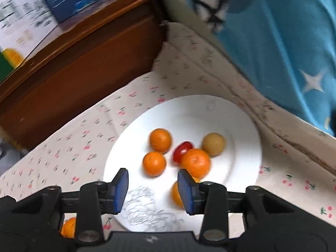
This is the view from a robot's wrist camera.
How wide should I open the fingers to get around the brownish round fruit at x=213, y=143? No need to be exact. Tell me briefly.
I'd estimate 0.03 m.
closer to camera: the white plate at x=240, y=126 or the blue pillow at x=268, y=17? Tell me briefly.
The blue pillow.
